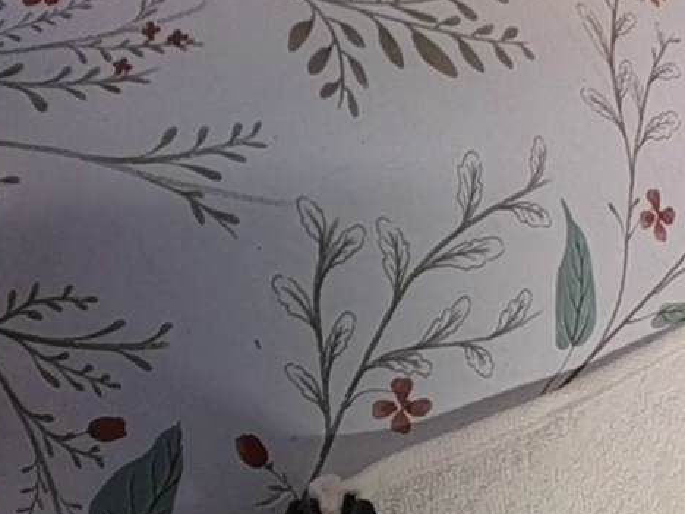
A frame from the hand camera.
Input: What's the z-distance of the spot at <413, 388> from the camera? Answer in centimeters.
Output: approximately 10.3 centimeters
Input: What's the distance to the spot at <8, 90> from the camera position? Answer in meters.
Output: approximately 0.090 meters
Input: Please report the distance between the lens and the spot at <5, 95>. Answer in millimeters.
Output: approximately 89 millimeters
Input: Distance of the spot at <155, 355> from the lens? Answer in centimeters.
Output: approximately 9.4 centimeters
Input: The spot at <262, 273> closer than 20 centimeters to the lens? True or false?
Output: true
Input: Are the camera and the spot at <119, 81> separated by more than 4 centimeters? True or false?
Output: true
